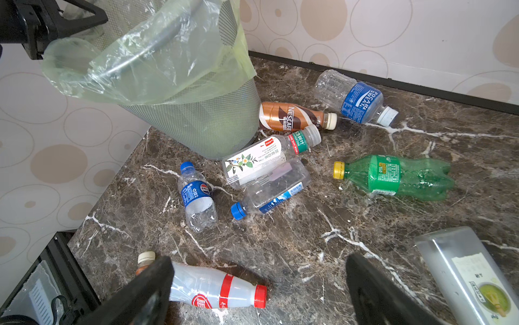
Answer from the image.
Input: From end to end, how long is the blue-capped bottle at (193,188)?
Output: 0.155 metres
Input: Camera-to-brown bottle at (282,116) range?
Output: 0.380 metres
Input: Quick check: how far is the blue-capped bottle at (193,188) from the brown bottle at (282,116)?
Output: 0.231 metres
